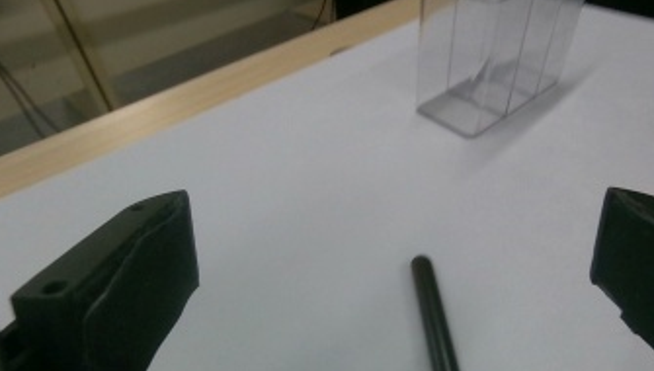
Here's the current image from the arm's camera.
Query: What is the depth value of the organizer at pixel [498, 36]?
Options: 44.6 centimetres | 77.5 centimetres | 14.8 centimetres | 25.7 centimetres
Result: 25.7 centimetres
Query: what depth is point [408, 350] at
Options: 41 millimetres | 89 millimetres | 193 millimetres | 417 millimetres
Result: 193 millimetres
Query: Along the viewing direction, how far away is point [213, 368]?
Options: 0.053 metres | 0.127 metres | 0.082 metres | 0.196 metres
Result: 0.196 metres
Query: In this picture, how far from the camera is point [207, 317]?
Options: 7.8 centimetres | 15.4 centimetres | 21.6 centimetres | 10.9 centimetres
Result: 21.6 centimetres
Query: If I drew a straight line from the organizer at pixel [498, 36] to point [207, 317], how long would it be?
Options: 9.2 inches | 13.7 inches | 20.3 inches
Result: 9.2 inches
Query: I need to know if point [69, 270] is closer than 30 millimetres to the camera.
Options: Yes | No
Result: No
